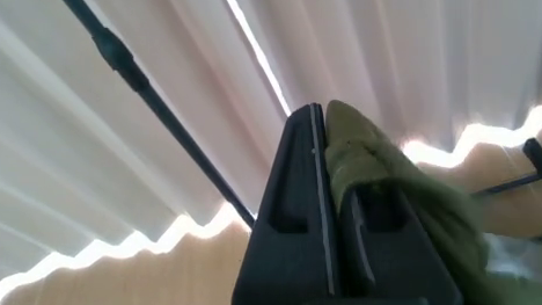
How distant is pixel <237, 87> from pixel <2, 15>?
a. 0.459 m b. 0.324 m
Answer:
a
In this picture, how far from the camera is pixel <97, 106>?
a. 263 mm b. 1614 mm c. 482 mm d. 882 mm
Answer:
d
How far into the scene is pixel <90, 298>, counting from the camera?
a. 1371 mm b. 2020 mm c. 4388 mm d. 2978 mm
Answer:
a
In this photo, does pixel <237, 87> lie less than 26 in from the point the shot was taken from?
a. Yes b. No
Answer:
b
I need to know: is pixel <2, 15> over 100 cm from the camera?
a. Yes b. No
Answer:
b
